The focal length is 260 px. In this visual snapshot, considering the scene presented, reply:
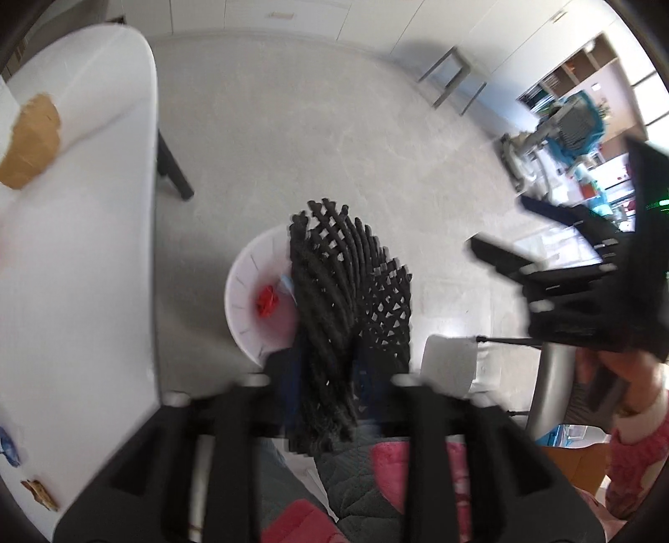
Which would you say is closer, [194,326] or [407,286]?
[407,286]

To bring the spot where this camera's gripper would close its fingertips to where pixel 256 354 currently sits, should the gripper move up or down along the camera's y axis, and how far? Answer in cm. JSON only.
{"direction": "down", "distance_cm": 9.2}

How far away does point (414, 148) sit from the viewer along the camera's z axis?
1198mm

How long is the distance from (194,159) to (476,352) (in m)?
1.56

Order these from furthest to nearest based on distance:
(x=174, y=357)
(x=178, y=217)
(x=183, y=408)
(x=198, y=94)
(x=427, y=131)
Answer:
(x=427, y=131) → (x=198, y=94) → (x=178, y=217) → (x=174, y=357) → (x=183, y=408)

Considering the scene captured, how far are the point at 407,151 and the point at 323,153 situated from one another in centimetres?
46.0

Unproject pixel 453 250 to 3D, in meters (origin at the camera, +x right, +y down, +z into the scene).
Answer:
(0.600, -0.107, 1.138)

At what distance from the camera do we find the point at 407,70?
138.6 cm

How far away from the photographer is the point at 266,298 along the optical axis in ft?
1.83

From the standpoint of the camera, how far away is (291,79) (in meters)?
1.09

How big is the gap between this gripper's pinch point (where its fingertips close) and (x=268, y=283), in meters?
0.45

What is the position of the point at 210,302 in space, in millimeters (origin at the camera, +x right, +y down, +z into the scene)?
(-406, 103, 814)

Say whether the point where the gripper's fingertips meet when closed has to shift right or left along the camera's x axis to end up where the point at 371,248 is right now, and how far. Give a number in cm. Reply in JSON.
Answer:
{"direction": "right", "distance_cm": 2.3}

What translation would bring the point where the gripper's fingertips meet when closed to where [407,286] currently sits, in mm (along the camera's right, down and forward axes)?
(42, -27, 4)

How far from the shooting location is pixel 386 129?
117.2 centimetres

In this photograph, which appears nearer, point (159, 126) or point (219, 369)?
point (219, 369)

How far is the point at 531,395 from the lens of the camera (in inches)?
49.66

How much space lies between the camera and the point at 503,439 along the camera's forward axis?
0.152 ft

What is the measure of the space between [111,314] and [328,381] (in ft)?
0.49

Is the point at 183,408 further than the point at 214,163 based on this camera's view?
No

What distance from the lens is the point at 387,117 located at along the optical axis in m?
1.20

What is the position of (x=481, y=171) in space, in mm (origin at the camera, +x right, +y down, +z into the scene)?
(971, -644, 1340)

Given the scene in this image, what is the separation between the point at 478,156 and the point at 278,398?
183.0 cm

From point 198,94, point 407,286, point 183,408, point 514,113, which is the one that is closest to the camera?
point 183,408

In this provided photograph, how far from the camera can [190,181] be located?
0.87 meters

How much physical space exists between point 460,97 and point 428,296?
1.69m

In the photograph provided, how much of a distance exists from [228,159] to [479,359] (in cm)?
154.3
